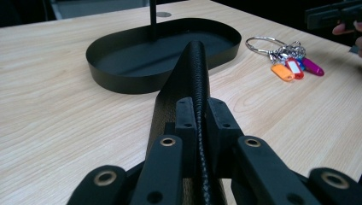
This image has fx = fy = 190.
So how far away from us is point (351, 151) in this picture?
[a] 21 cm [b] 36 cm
a

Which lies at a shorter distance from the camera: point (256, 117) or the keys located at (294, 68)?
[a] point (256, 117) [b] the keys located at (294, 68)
a

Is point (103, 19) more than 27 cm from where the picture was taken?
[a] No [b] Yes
b

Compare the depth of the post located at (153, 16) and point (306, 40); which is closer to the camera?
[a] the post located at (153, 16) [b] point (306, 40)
a

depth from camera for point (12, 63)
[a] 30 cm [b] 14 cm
a

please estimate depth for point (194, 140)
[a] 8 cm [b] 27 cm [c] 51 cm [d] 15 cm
a

